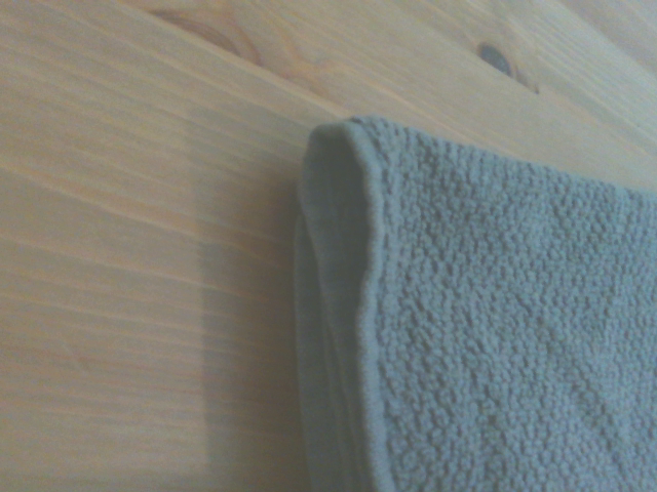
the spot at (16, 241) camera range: 4.7 in
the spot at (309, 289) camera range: 5.9 in
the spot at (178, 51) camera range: 5.9 in
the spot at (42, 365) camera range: 4.7 in
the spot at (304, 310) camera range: 5.9 in
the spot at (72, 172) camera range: 5.1 in
